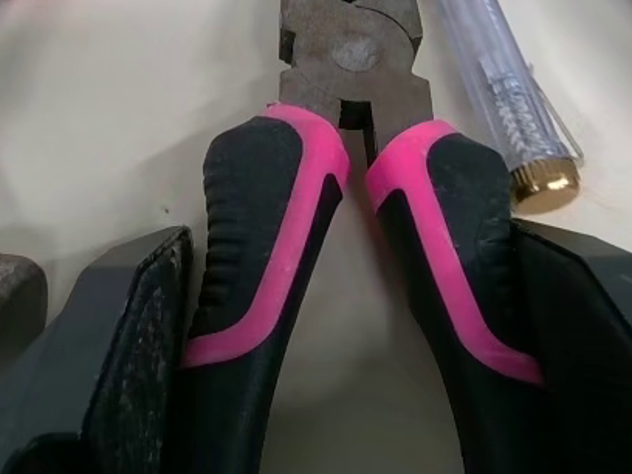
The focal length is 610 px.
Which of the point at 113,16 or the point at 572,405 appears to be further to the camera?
the point at 113,16

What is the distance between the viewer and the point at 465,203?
0.085 metres

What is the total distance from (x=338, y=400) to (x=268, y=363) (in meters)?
0.023

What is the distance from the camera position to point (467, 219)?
0.277ft

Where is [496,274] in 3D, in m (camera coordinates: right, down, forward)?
(0.024, 0.005, 0.082)

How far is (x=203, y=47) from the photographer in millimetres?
121

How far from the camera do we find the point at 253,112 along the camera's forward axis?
115 millimetres

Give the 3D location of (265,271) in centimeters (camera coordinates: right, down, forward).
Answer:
(-0.6, 0.4, 7.9)

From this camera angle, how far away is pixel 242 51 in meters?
0.121

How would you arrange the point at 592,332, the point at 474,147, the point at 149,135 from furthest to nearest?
the point at 149,135 > the point at 474,147 > the point at 592,332

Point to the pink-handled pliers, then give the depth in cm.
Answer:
(347, 61), 10.1 cm

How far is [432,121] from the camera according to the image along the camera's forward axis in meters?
0.095

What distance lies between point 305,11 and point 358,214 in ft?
0.122

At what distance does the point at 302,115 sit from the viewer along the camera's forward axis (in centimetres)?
9.1

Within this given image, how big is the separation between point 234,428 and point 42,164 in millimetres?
63

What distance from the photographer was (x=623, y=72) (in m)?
0.124

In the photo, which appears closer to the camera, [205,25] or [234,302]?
[234,302]

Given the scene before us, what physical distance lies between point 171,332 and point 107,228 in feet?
0.109
